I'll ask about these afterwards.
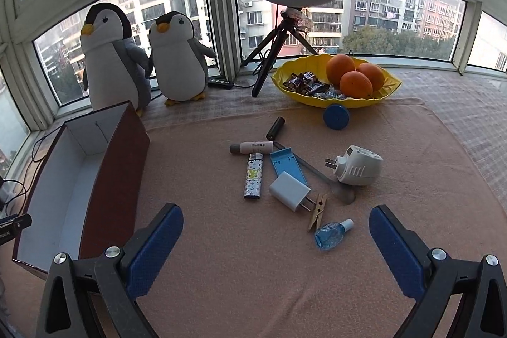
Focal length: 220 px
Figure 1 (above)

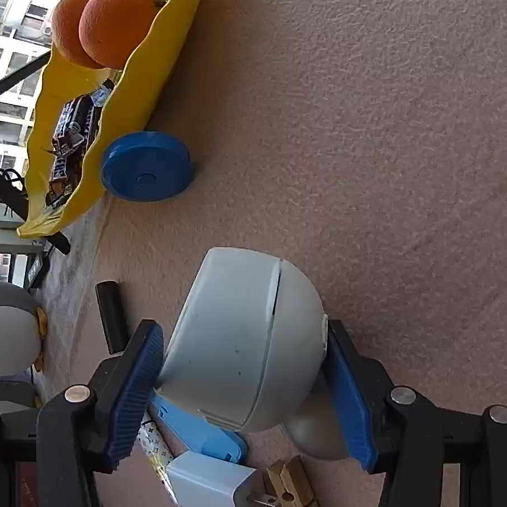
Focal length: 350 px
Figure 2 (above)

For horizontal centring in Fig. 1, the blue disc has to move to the left.
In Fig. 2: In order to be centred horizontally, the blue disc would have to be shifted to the right.
